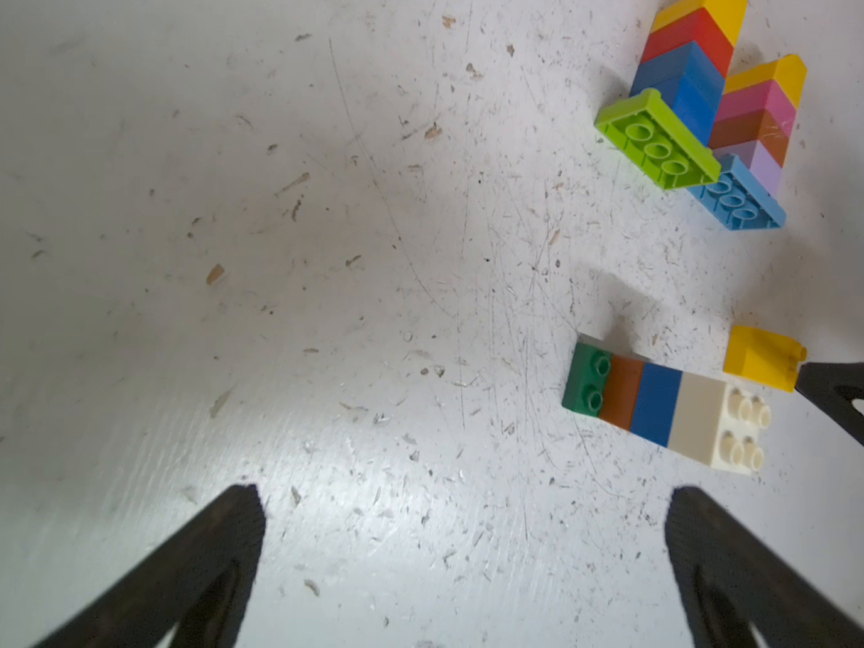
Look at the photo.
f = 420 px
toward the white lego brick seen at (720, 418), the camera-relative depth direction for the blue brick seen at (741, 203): closer
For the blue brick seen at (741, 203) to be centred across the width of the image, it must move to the left.
